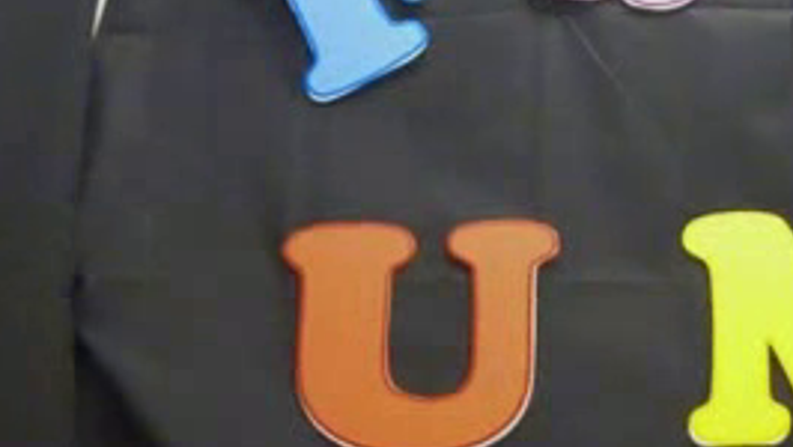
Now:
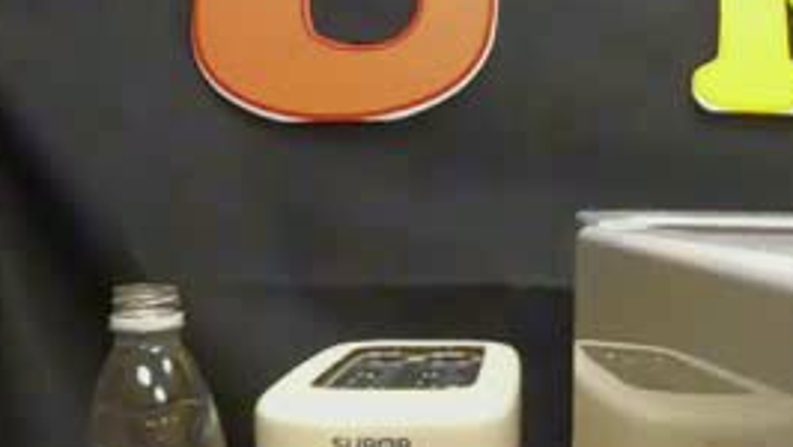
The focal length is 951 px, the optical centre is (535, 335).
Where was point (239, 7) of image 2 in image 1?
[333, 361]
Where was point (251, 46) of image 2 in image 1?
[343, 394]
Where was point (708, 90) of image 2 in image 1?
[701, 430]
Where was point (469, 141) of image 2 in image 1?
out of view
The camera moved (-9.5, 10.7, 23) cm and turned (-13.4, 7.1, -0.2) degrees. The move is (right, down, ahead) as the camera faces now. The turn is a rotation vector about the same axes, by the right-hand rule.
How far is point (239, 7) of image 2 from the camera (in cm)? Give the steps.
Match in image 1: (333, 361)
Lens distortion: too large to triangulate
Estimated depth ≈ 74.1 cm
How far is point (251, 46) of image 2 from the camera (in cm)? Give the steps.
Match in image 1: (343, 394)
Lens distortion: too large to triangulate
Estimated depth ≈ 74.6 cm
